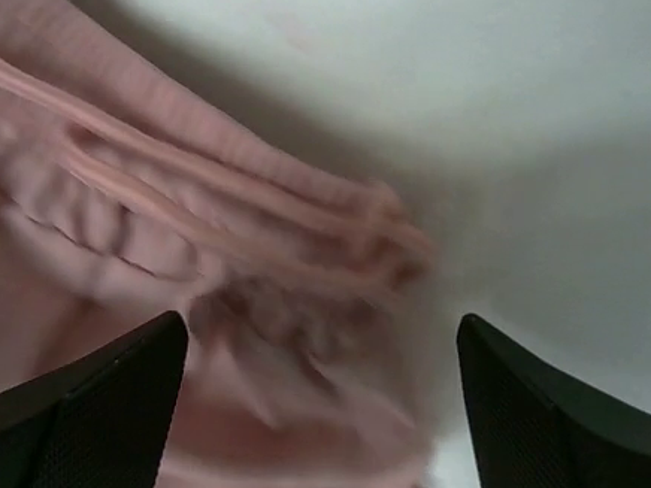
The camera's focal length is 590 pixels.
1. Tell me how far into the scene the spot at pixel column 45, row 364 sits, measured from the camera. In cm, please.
15.3 centimeters
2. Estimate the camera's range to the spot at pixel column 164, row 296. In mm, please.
156 millimeters
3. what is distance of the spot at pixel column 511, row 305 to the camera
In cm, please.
15.8 centimeters
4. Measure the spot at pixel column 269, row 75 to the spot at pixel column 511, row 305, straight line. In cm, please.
8.8 centimeters
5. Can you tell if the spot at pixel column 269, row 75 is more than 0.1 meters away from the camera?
yes
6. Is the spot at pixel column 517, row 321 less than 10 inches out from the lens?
yes
